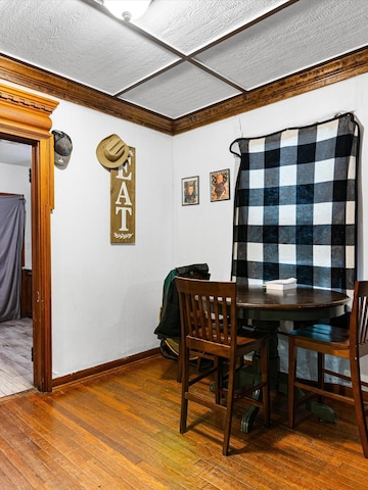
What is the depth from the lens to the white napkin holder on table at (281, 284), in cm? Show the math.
Edges: (264, 287), (296, 282)
Real span parallel to the image plane ≈ 23.5 cm
Span in pixels = √((296 - 264)² + (287 - 282)²) = 32 px
Focal length ≈ 350 px
Depth = focal length × real span / span in pixels = 350 × 23.5 / 32 = 257.0 cm
